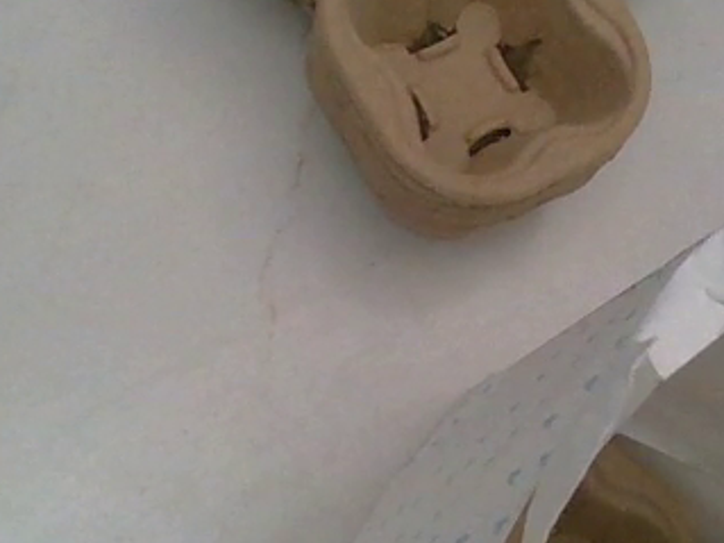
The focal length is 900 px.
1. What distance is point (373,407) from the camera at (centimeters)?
Somewhere near 34.3 cm.
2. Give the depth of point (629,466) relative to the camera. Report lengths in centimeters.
About 30.1 cm.
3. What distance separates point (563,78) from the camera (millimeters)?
I'd estimate 332 mm.
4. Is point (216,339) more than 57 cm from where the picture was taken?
No
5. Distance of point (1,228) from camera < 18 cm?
No
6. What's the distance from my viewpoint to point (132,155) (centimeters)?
Maybe 35.9 cm.
